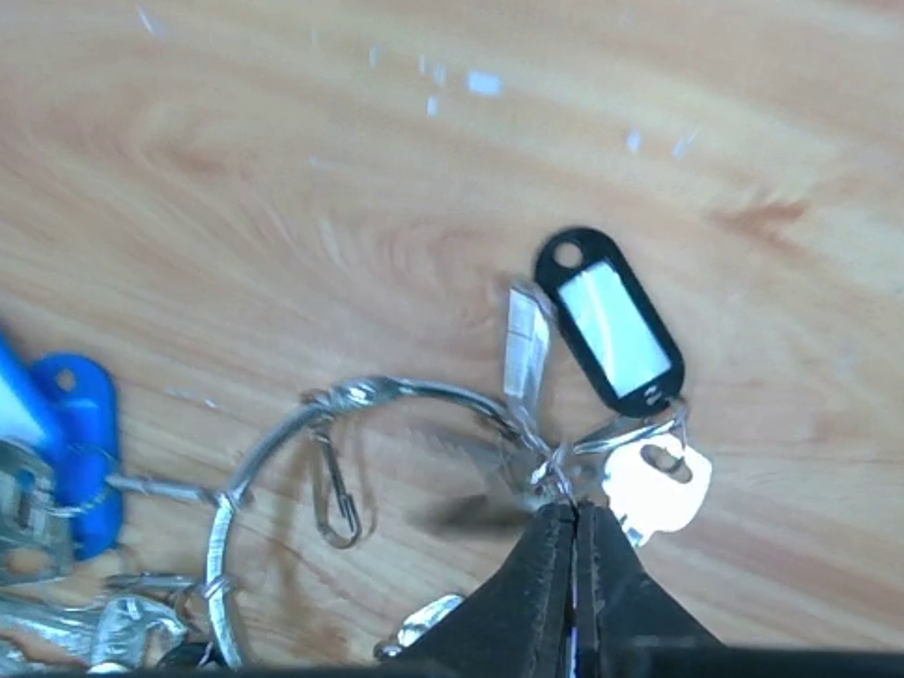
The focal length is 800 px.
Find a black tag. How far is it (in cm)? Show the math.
Position in the image: (611, 324)
Endpoints: (555, 234), (661, 410)
Size in the image = sqrt((661 - 555)**2 + (410 - 234)**2) = 205 px
Real size ~ 4.9 cm
Depth = focal length * real size / size in the image = 800 * 4.9 / 205 = 19.1 cm
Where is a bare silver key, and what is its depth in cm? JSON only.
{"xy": [652, 488], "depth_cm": 19.4}
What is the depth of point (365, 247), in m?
0.190
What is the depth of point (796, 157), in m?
0.193
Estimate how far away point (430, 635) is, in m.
0.088
